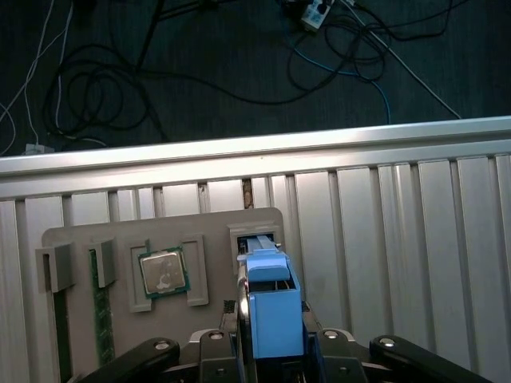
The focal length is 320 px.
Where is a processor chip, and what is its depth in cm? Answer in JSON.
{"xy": [164, 270], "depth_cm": 26.3}
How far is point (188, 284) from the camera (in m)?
0.27
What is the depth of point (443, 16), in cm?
123.5
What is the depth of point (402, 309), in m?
0.30
